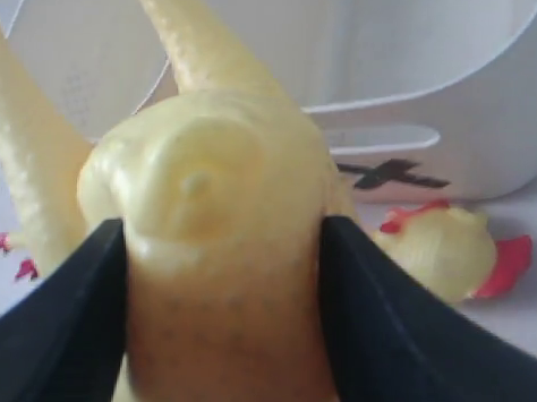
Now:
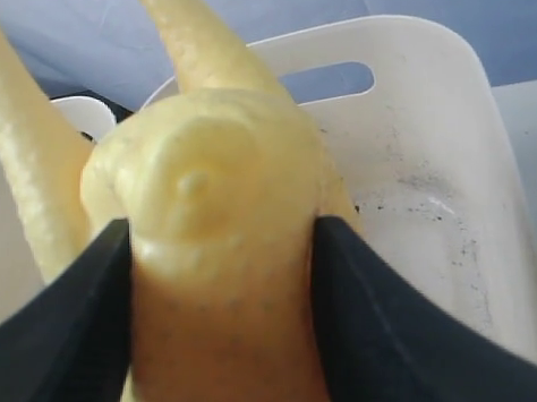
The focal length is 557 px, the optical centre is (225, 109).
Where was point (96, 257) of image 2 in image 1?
on the gripper
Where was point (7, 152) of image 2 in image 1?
moved
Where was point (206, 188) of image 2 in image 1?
moved
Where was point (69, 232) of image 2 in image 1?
moved
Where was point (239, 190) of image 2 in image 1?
moved
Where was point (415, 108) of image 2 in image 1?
out of view
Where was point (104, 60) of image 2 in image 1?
out of view
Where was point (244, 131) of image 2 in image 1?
moved
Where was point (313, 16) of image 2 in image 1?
out of view
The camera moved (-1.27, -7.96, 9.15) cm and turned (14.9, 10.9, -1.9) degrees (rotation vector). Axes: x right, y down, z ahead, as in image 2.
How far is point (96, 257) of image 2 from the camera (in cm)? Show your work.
Match in image 1: it moves with the camera, so can't triangulate
Estimated depth ≈ 9.7 cm
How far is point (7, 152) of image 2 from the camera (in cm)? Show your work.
Match in image 1: it moved, so can't triangulate
Estimated depth ≈ 14.8 cm
